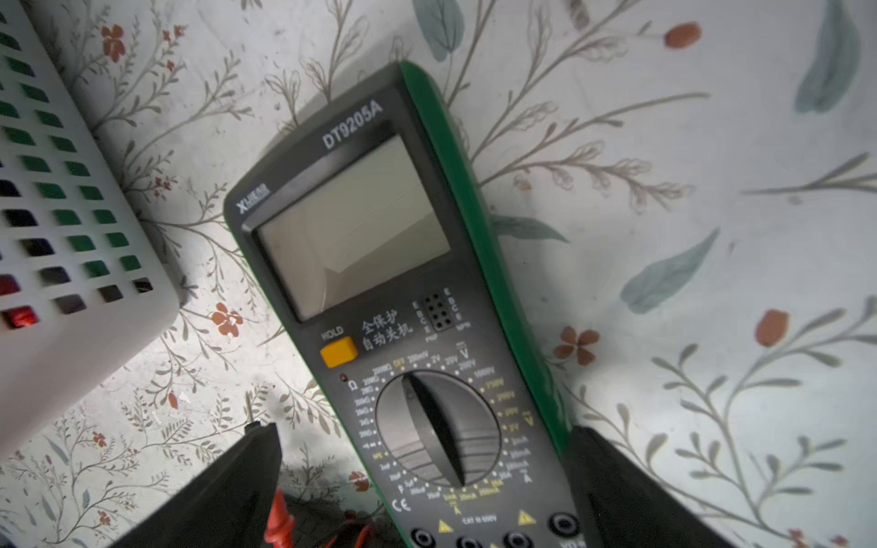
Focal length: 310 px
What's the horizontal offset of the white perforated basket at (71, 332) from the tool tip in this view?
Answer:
left by 129 mm
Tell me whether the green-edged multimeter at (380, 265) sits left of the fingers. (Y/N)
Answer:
Y
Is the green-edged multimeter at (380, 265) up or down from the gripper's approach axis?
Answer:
up
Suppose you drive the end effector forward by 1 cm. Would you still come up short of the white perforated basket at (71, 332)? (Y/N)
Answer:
Y
